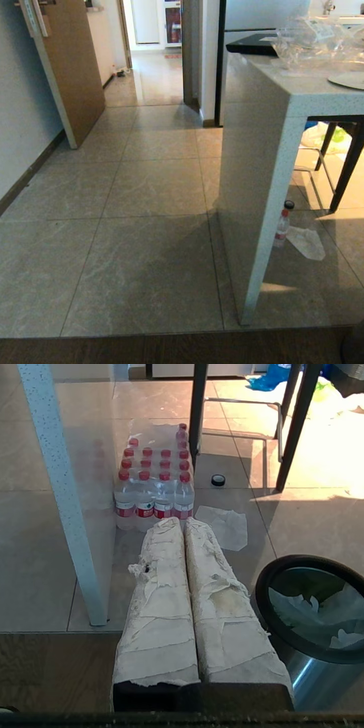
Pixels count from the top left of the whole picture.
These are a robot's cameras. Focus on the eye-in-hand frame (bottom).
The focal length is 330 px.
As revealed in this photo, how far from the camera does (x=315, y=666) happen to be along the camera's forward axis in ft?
1.632

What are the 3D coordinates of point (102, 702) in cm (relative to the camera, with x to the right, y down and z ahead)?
(-18.0, 35.4, 72.1)

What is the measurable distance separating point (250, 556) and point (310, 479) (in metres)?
0.556

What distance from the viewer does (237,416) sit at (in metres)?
1.789

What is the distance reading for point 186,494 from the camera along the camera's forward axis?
102.4 cm

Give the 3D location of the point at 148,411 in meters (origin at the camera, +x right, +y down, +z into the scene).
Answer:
(-0.188, -0.741, 1.783)

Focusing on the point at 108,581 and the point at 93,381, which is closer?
the point at 93,381

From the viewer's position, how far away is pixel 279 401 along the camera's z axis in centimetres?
195.0

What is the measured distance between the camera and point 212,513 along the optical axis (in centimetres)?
120.4

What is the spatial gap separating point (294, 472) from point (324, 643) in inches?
39.36

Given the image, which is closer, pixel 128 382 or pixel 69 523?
pixel 69 523

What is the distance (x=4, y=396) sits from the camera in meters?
1.858

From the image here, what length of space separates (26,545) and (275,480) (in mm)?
1001

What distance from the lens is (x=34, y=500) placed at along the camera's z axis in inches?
47.00

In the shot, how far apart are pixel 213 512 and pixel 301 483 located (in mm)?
429

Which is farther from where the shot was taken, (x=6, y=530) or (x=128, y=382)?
(x=128, y=382)

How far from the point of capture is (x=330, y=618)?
1.969 feet
